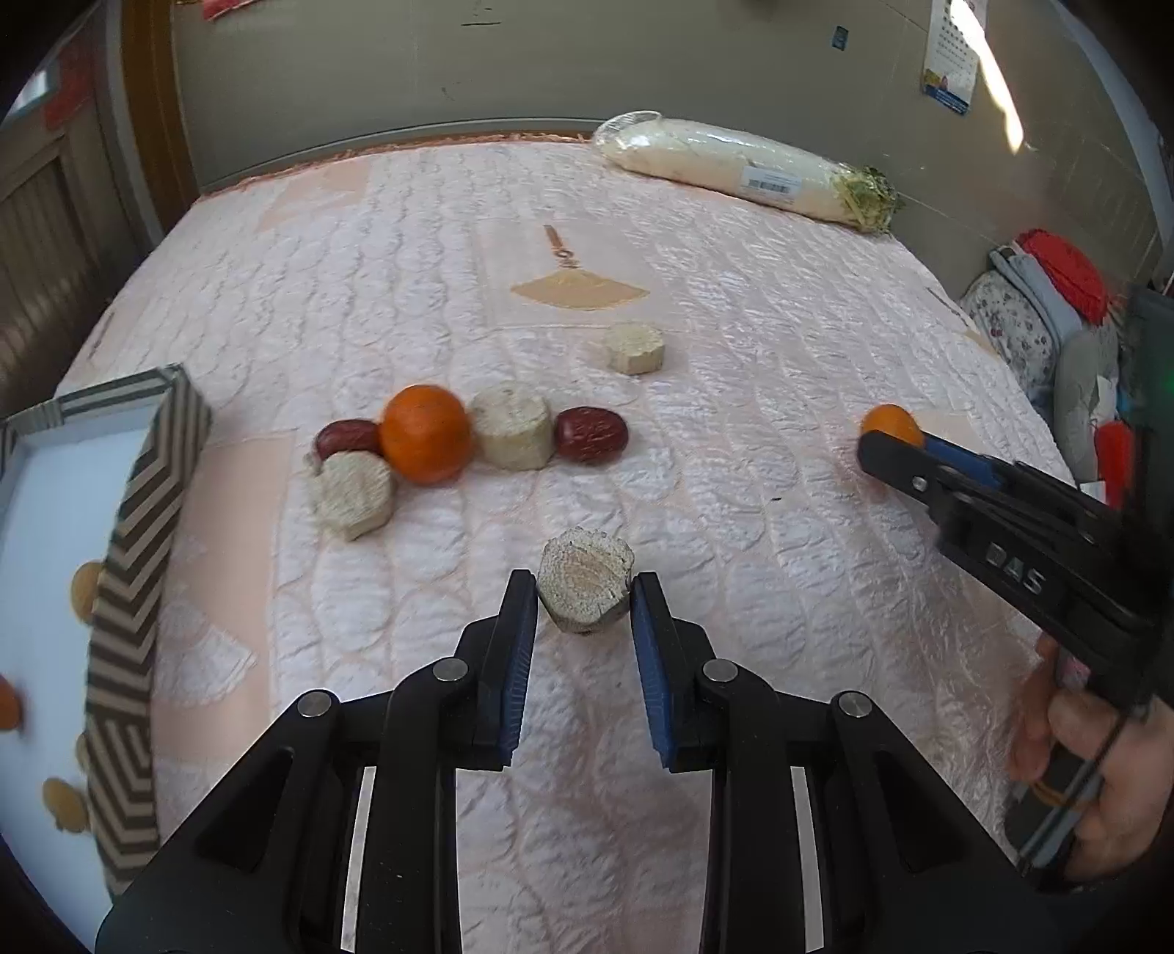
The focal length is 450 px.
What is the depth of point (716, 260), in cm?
27.6
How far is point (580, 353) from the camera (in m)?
0.206
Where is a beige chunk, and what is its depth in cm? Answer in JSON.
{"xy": [585, 571], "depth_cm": 11.3}
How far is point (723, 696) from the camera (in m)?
0.071
